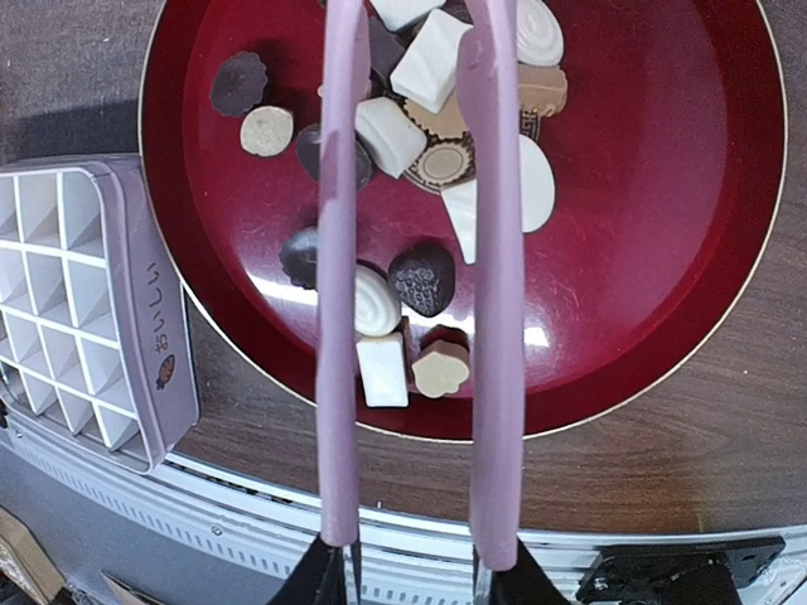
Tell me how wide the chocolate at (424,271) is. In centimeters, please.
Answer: Approx. 2.8 cm
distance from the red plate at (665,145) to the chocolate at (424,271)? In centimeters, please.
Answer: Approx. 12.7 cm
